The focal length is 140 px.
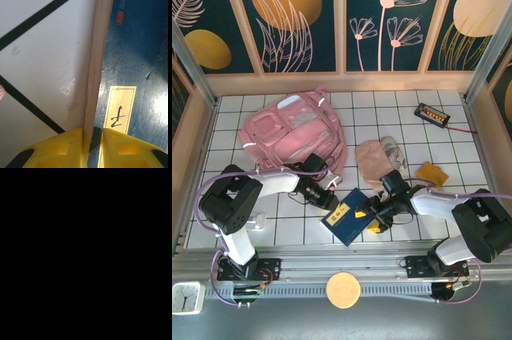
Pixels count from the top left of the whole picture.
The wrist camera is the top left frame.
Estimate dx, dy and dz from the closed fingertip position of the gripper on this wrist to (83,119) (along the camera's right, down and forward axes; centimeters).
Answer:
(-0.6, -1.0, 0.1)

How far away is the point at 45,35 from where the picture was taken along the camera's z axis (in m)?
0.071

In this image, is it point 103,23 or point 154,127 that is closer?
point 103,23

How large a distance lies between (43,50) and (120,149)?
0.065 meters

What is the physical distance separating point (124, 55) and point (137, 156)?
6.1 centimetres

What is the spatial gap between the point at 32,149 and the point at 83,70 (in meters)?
0.051

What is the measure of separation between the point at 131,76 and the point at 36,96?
66 millimetres

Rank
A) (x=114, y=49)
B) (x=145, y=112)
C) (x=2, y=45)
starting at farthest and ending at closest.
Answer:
(x=145, y=112)
(x=114, y=49)
(x=2, y=45)

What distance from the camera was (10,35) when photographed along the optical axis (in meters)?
0.063

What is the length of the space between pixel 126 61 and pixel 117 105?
32mm

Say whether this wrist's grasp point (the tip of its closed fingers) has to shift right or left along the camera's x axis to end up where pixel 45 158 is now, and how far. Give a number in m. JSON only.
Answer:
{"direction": "left", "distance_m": 0.022}

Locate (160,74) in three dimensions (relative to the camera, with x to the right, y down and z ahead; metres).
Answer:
(0.069, -0.009, 0.121)

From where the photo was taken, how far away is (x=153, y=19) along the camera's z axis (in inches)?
3.93

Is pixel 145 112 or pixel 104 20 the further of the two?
pixel 145 112

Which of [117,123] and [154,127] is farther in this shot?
[154,127]

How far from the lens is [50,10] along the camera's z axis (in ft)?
0.229

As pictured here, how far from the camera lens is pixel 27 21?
65 mm

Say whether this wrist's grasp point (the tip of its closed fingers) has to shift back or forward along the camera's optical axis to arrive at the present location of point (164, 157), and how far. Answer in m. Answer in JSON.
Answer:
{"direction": "back", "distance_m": 0.036}

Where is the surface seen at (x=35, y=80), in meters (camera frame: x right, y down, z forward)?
(-0.025, -0.002, 0.073)

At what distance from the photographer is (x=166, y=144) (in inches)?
6.08

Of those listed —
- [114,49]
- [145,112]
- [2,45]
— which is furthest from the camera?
[145,112]

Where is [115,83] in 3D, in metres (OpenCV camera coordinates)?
(0.021, 0.000, 0.093)

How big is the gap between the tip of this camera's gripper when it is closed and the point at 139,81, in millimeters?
54

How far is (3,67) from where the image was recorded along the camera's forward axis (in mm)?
63

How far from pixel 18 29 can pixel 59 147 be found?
0.061 m

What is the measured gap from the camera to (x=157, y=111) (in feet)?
0.432

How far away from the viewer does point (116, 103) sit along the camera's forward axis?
0.096 m
